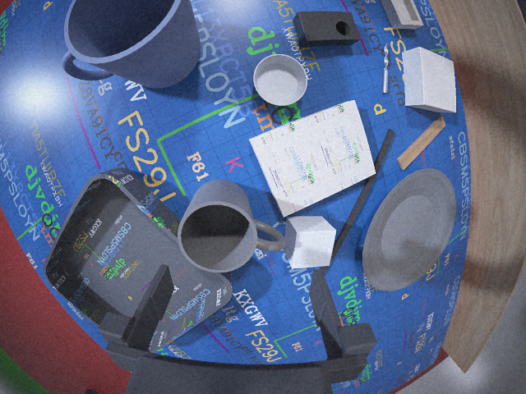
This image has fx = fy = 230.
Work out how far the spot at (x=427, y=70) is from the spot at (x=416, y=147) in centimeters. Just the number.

11.3

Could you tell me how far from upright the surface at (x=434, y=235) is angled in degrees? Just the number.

70

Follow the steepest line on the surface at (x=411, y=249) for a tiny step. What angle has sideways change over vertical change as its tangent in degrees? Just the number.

90

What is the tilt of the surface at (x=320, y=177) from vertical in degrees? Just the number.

90

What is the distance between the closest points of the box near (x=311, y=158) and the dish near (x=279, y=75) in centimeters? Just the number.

1.9

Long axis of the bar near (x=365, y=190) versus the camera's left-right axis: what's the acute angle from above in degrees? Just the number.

66

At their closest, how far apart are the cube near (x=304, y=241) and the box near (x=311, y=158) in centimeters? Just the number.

1.0

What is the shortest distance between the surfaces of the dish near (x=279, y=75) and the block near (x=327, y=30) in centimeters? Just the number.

2.6

